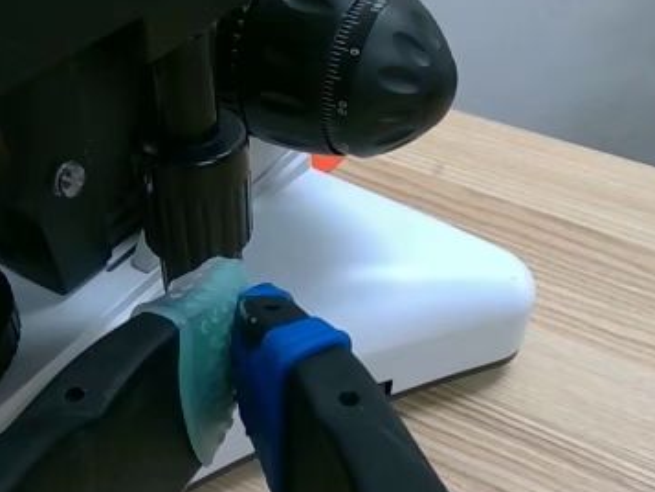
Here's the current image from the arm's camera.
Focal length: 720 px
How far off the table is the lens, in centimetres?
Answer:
22.0
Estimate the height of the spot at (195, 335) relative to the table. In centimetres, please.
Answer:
13.6
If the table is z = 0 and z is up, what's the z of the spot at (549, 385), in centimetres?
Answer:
0.0
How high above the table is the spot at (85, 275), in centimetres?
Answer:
7.6
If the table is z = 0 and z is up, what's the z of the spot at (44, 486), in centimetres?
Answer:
15.3
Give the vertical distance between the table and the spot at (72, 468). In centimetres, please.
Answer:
14.9
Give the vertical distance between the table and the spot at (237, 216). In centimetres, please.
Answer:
11.2
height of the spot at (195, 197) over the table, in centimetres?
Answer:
12.1
